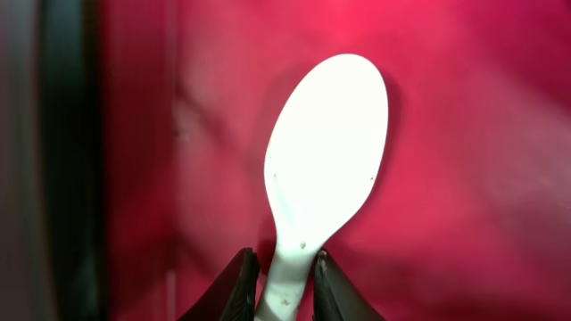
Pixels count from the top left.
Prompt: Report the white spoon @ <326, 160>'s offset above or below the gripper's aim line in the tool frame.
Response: 3.4 centimeters up

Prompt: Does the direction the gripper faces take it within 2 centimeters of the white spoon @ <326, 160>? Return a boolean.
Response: false

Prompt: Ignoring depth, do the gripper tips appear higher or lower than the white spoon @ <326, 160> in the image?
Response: lower

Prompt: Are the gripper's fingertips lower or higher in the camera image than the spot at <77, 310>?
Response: higher

